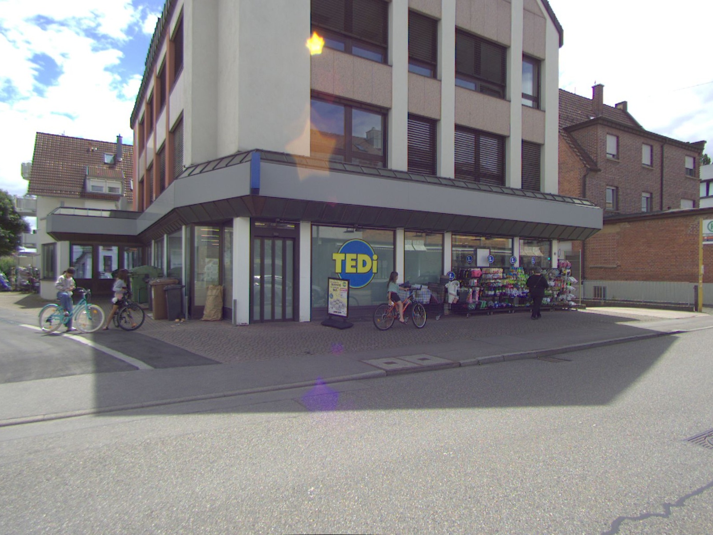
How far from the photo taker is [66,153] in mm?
35550

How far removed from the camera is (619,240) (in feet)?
78.4

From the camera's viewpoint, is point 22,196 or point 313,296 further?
point 22,196

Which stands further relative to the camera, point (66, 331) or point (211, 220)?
point (211, 220)

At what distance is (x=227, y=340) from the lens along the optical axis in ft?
28.0

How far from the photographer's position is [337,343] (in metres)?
8.98

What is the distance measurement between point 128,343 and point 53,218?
45.4ft

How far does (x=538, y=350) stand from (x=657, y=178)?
27018 mm

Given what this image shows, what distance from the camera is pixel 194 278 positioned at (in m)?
11.8

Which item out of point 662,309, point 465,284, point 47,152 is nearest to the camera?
point 465,284

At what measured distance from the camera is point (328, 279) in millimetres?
11034

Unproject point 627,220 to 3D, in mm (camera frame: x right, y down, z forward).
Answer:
(13990, -2354, 23510)

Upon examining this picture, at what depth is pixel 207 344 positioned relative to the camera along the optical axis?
8.22 m

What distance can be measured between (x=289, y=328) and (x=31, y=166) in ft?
112

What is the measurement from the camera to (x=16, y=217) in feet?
128

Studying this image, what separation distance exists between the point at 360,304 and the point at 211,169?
17.3ft

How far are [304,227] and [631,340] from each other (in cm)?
828

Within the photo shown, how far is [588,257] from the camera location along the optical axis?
25.2m

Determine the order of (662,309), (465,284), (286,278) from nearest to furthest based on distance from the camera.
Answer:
(286,278) → (465,284) → (662,309)

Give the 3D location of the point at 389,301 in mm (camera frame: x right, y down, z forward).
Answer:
(798, 796, 10777)

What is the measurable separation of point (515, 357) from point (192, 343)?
6.21 metres

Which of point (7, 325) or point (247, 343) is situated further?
point (7, 325)

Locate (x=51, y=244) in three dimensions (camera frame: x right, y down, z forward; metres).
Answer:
(-13.84, -1.03, 19.27)
